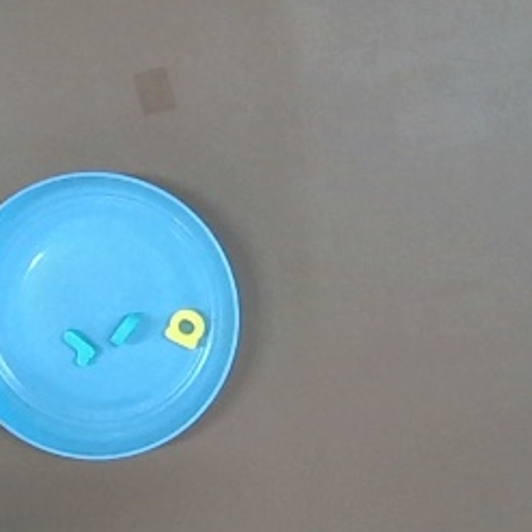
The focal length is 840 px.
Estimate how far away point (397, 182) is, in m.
0.58
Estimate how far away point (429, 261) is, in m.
0.59
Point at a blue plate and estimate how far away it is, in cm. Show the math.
Position in the image: (80, 253)
Edges: (94, 173), (94, 457)
Span in the image = 457 - 173 = 284 px
Real span ≈ 19.7 cm
Depth = focal length × real span / span in the image = 840 × 19.7 / 284 = 58.3 cm
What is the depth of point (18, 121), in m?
0.58
